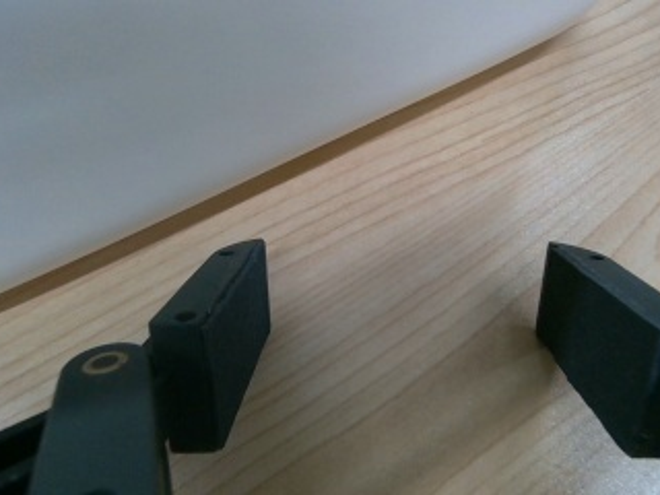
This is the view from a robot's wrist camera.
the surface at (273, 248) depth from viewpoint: 11.8 centimetres
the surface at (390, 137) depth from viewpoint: 13.5 centimetres
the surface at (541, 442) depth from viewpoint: 9.1 centimetres
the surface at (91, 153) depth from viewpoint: 9.0 centimetres
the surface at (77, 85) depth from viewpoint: 7.9 centimetres
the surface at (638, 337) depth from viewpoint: 6.2 centimetres
